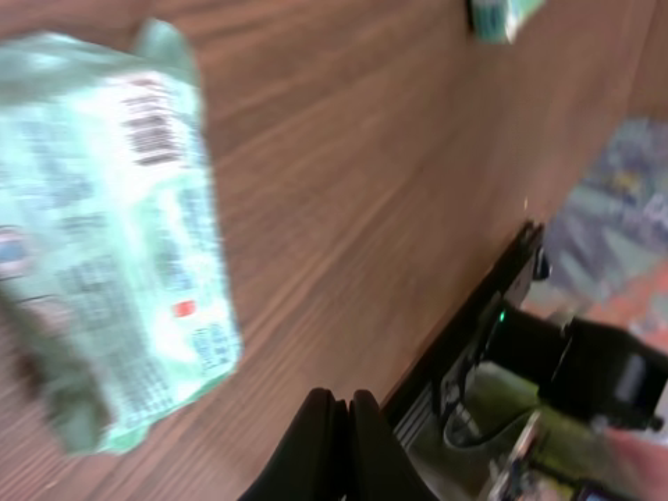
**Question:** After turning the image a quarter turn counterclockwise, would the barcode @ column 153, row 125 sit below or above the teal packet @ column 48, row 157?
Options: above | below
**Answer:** above

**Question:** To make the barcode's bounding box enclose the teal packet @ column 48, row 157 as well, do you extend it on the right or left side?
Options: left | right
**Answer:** left

